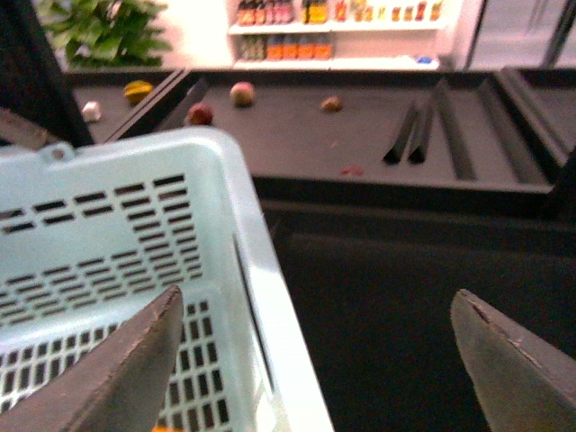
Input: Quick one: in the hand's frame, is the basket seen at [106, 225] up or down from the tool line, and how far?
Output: Move the gripper 87 millimeters down.
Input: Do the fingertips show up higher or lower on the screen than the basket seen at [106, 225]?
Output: The fingertips are lower in the photo.
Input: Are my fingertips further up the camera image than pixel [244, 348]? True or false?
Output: True.
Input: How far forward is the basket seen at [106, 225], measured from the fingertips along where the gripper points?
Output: Close to 185 millimeters.
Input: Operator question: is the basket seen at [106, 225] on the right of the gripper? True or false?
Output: False.
